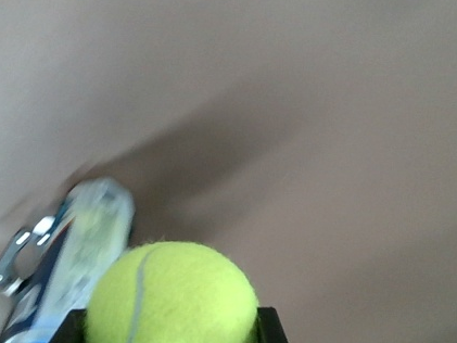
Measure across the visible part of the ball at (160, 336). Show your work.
Actual size ≈ 5.6 cm
Opposite edges: (85, 336), (256, 336)
Size in pixels = 256 - 85 = 171 px
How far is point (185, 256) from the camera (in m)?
0.144
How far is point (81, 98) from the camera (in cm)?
39.3
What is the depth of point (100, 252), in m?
0.352
